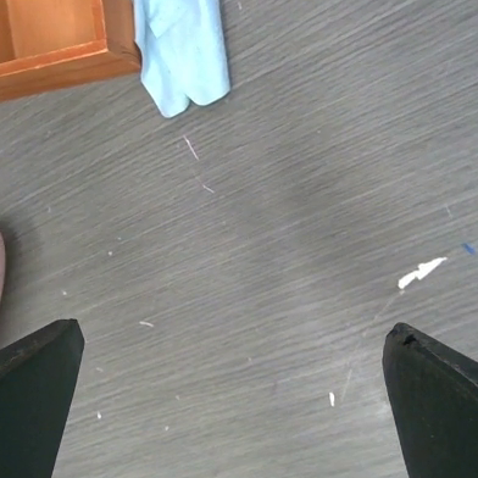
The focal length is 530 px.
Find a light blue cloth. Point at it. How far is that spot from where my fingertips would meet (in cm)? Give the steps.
Where the fingertips would meet: pixel (226, 335), depth ≈ 14.9 cm
Light blue cloth: pixel (184, 76), depth ≈ 29.9 cm
Forward = object depth - fingertip depth = 29.9 - 14.9 = 15.0 cm
Right of the fingertips ≈ -2.7 cm
Down from the fingertips ≈ -12.9 cm
Total distance = √(forward² + right² + down²) = √(15.0² + (-2.7)² + (-12.9)²) = 20.0 cm
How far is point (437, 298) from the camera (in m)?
0.288
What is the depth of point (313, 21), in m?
0.283
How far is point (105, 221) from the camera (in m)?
0.334
